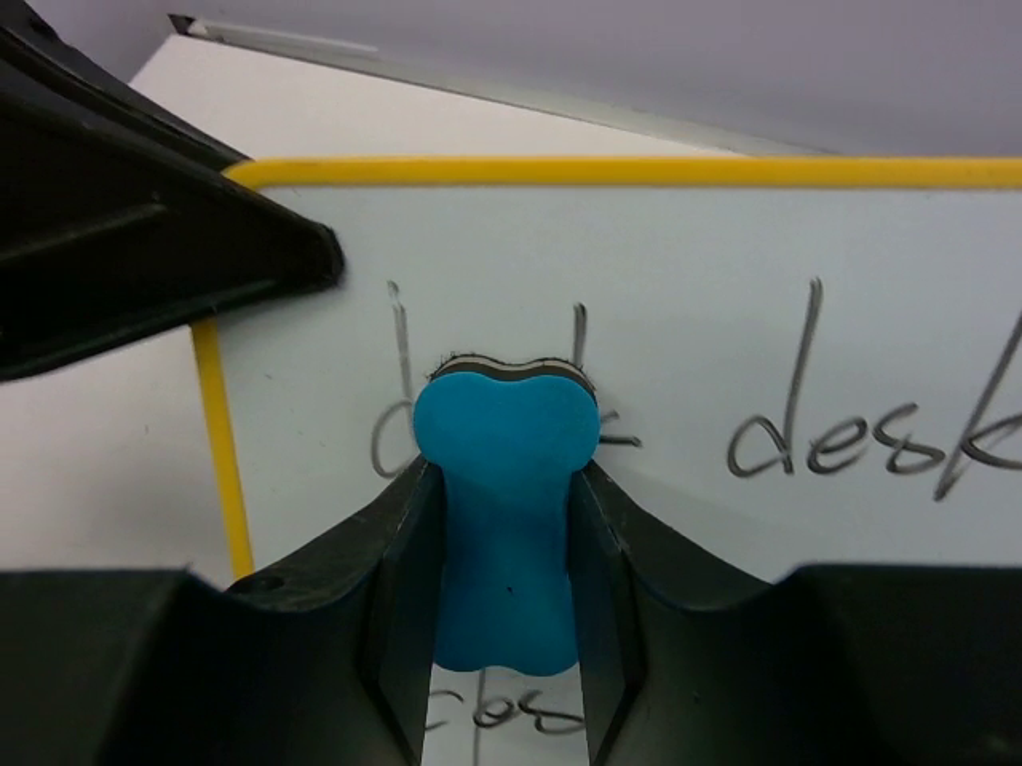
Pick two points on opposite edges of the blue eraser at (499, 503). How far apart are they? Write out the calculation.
Real size ≈ 6.7 cm
Edge pixels: (488, 668), (510, 366)
Size in pixels = sqrt((510 - 488)^2 + (668 - 366)^2) = 303 px
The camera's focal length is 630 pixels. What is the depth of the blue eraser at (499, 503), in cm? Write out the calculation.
Depth = focal length * real size / size in pixels = 630 * 6.7 / 303 = 13.9 cm
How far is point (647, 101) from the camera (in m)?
0.452
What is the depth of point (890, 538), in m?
0.154
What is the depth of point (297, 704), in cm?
5.6
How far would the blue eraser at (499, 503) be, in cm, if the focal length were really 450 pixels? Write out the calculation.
Depth = focal length * real size / size in pixels = 450 * 6.7 / 303 = 10.0 cm
